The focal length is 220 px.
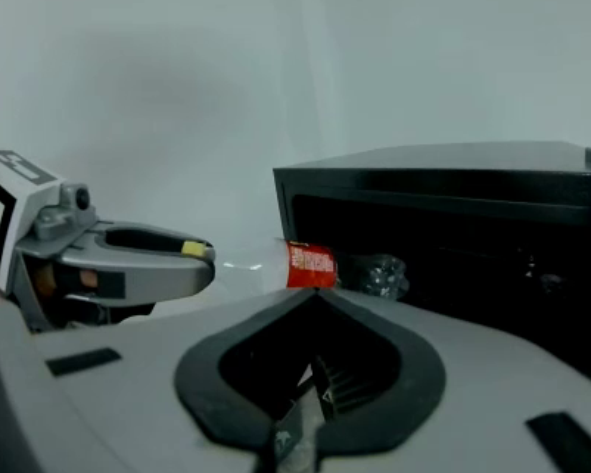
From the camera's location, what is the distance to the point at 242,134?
0.598m

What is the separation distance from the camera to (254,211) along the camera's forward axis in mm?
683

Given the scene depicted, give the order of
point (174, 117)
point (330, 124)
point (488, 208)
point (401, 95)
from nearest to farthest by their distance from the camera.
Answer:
1. point (488, 208)
2. point (401, 95)
3. point (174, 117)
4. point (330, 124)

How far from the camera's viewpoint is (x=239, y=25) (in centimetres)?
47.9

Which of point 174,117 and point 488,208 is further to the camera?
point 174,117

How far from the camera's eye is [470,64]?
0.267 meters

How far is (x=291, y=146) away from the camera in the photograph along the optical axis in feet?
2.270

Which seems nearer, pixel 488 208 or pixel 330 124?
pixel 488 208

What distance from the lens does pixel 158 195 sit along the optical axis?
0.518m

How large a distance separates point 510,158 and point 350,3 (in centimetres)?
60.5

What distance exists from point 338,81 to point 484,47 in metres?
0.388

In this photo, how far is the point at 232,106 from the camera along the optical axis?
556mm

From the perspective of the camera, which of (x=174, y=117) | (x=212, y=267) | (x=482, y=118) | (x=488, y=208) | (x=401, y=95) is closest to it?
(x=488, y=208)

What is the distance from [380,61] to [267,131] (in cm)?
39.0

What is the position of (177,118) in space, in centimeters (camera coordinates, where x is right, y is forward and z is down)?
(-31.1, 48.8, -28.5)

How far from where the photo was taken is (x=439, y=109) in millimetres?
360

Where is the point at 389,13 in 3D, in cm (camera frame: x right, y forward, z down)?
(21.3, 32.4, -51.0)

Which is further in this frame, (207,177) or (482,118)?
(207,177)

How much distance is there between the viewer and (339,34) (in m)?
0.443

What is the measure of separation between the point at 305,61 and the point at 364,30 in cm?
19.4

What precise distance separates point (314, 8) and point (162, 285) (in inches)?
30.05

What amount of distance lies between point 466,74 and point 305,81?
0.432 m

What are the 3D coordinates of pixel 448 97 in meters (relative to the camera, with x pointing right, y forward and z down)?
(0.317, 0.334, -0.274)
